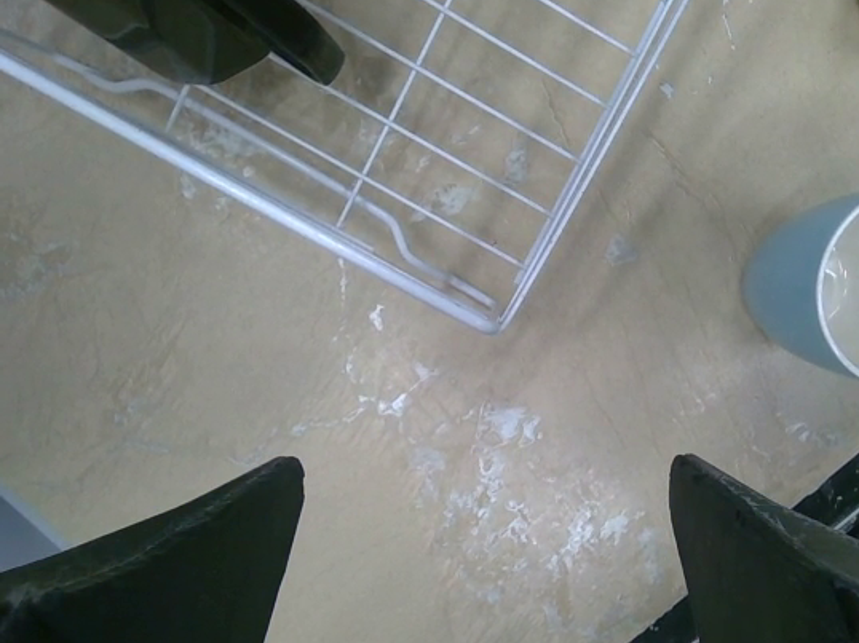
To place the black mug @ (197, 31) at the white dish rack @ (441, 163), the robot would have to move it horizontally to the right in the image.
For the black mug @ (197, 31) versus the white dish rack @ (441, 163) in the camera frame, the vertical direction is up.
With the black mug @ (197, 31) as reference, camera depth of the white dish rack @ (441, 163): farther.
